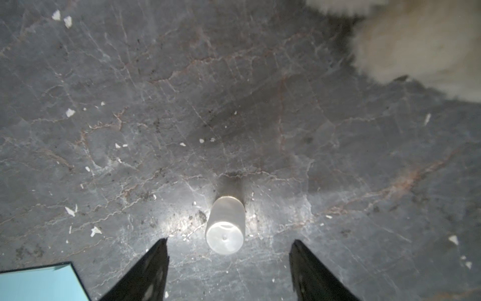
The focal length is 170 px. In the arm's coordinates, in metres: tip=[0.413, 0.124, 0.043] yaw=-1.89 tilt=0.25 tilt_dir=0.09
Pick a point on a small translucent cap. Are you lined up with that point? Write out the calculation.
Small translucent cap: pixel (225, 226)
Where the gripper would land: (229, 236)
Offset right in the image ≈ -0.002 m
Offset up in the image ≈ 0.007 m
Image right, in the arm's axes = (cos(yaw), sin(yaw)) = (cos(-1.89), sin(-1.89)) = (-0.314, -0.949)
Image up, in the arm's axes = (-sin(yaw), cos(yaw)) = (0.949, -0.314)
Move = offset right × image right + offset up × image up = -0.002 × (-0.314, -0.949) + 0.007 × (0.949, -0.314) = (0.007, 0.000) m
Goal = tip + move = (0.413, 0.124) + (0.007, 0.000) = (0.420, 0.124) m
Length of the move = √(0.007² + 0.000²) = 0.007 m
Lined up (within 0.02 m)? 0.007 < 0.02, so yes
